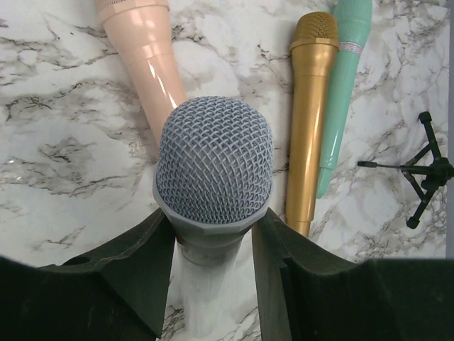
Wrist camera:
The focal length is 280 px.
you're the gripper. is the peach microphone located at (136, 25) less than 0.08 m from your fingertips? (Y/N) N
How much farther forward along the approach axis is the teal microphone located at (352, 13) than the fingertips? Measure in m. 0.246 m along the approach axis.
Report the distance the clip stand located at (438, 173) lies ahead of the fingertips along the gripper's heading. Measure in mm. Approx. 168 mm.
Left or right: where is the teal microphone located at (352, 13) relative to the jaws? Confirmed: right.
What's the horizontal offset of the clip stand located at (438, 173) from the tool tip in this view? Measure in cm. It comes to 30.3 cm to the right.
